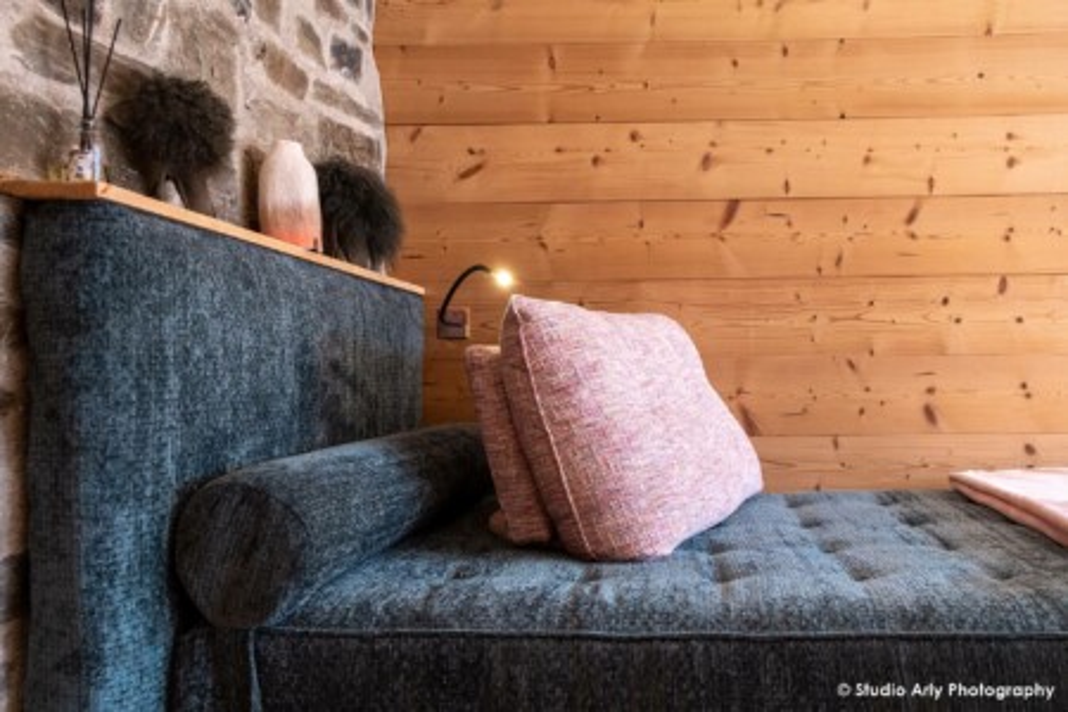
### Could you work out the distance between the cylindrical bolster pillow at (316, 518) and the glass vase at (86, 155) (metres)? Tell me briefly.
Best guess: 0.60 m.

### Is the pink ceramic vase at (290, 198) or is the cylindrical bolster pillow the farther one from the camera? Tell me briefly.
The pink ceramic vase sits farther back.

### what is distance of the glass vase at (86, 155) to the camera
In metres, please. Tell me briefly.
I'd say 1.66 m.

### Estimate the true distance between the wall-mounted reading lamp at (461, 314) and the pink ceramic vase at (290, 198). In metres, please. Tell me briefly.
Approximately 0.77 m.

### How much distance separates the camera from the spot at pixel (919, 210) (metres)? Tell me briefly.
Around 2.84 m.

